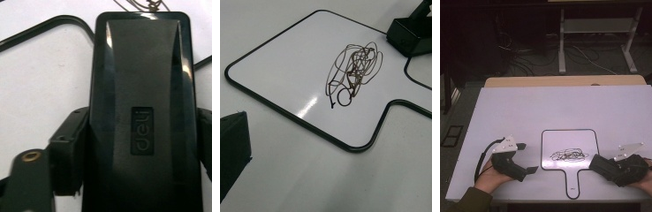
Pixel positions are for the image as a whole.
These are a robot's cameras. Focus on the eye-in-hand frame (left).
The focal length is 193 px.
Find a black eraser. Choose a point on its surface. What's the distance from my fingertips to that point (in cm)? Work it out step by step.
Where the fingertips would meet: at (138, 117), depth ≈ 11.2 cm
Black eraser: at (141, 109), depth ≈ 7.8 cm
Forward = object depth - fingertip depth = 7.8 - 11.2 = -3.4 cm
Right of the fingertips ≈ -0.1 cm
Down from the fingertips ≈ -0.5 cm
Straight-line distance = √(forward² + right² + down²) = √((-3.4)² + (-0.1)² + (-0.5)²) = 3.4 cm
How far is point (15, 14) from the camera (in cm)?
14.2
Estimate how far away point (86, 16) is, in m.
0.139
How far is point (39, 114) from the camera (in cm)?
11.9
